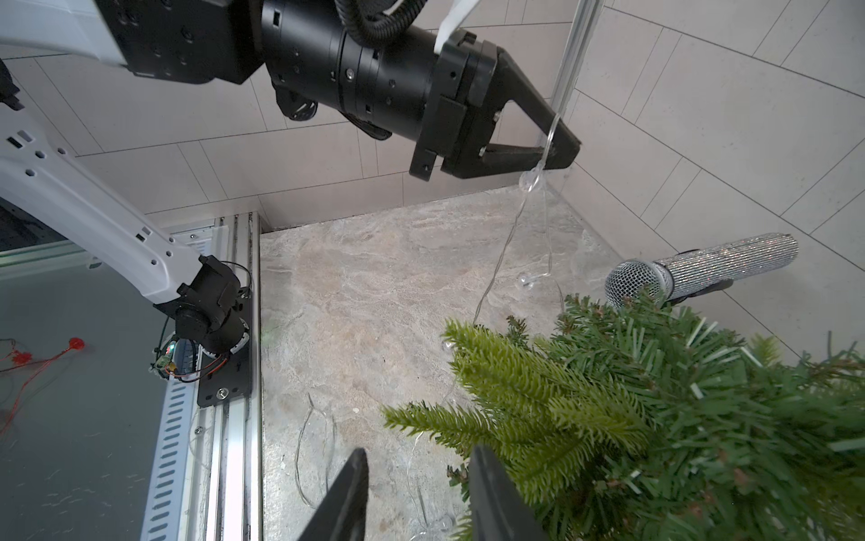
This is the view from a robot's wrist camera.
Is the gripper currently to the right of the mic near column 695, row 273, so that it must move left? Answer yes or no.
No

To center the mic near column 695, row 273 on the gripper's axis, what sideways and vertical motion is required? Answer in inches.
Right: 10.3 in and down: 1.2 in.

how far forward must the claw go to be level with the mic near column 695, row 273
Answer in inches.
About 7.9 in.

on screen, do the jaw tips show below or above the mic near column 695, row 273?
Below.

